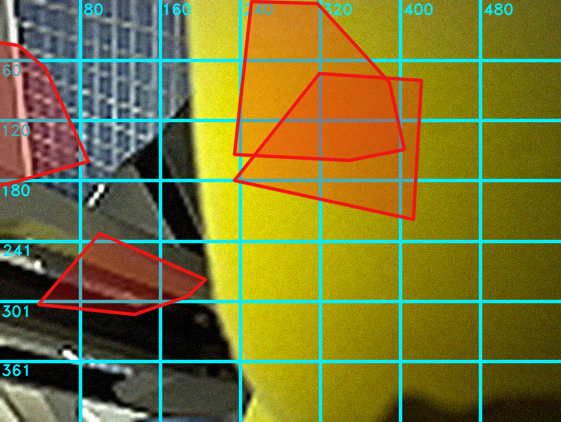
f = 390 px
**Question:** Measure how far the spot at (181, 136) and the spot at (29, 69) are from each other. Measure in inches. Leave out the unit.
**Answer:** 27.5

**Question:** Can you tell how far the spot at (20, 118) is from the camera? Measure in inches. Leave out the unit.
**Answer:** 39.8

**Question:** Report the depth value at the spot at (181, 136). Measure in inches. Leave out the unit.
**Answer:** 19.4

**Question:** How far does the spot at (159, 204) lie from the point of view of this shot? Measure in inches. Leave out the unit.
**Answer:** 18.8

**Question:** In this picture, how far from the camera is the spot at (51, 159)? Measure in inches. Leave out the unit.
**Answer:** 40.0

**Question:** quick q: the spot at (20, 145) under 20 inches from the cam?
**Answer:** No

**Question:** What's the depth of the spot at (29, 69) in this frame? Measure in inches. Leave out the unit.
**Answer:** 37.0

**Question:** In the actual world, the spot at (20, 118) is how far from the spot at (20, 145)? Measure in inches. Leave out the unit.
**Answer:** 2.8

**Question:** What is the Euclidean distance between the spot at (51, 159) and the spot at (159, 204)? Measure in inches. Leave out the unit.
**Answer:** 27.9

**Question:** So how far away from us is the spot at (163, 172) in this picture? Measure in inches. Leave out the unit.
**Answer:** 19.6

